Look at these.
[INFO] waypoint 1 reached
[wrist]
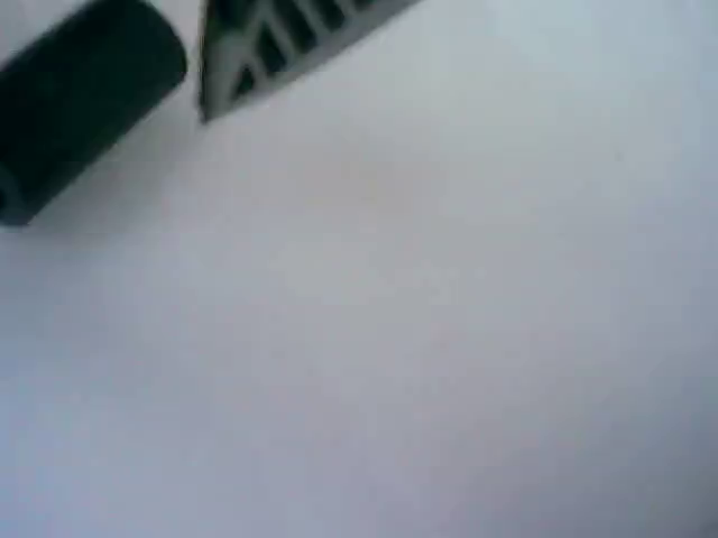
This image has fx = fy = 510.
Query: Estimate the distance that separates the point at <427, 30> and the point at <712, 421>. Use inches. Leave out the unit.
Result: 6.5
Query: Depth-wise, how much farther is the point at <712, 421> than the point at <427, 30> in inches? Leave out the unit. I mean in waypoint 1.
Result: 1.0
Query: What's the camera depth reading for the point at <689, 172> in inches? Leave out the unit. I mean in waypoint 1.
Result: 6.0
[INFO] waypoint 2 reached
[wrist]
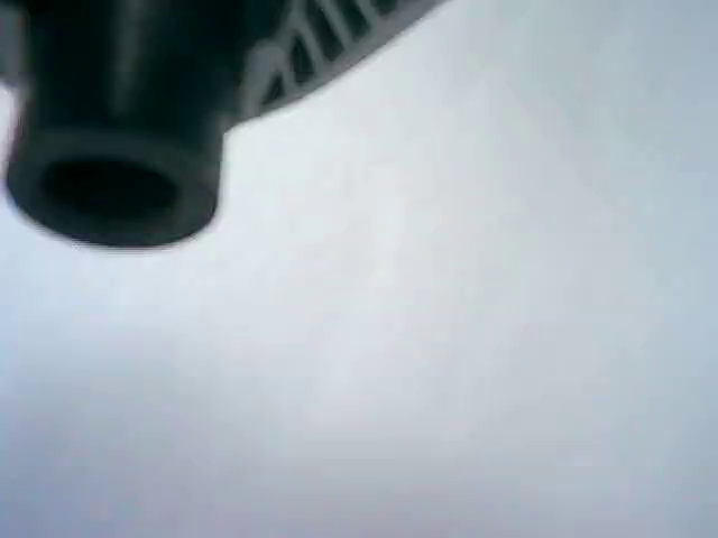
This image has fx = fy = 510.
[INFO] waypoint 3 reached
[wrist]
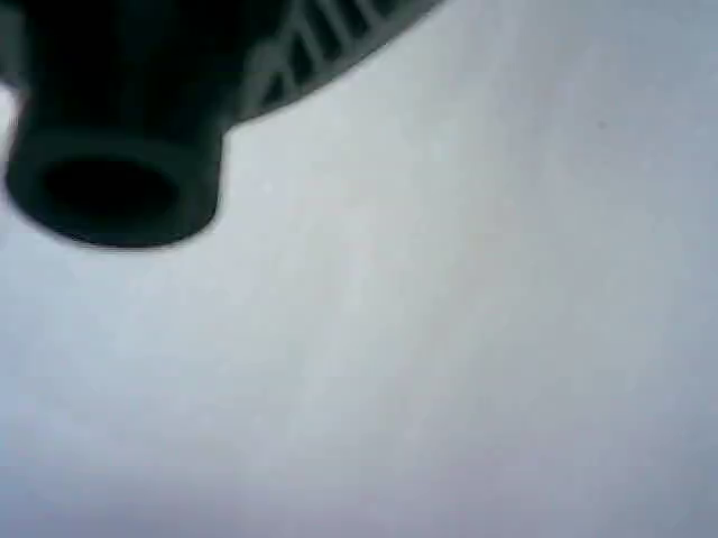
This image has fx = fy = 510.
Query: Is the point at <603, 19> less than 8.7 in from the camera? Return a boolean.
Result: true
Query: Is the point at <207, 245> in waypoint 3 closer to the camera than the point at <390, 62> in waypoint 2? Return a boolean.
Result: false
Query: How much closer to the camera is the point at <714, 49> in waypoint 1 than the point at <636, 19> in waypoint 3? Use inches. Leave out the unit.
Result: 1.4
